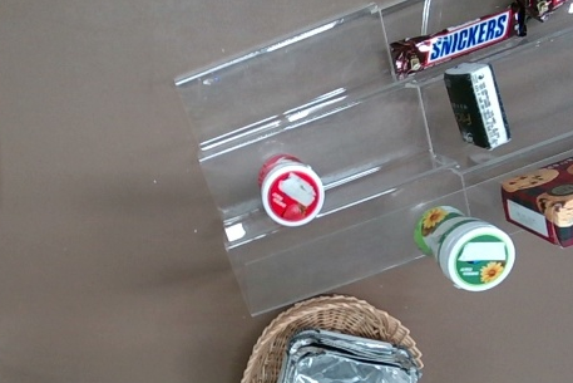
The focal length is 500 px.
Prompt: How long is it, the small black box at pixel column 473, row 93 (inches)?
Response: 3.0 inches

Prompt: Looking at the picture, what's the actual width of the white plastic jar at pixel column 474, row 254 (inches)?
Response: 1.9 inches

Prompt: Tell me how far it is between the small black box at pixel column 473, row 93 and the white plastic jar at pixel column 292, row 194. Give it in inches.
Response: 6.8 inches

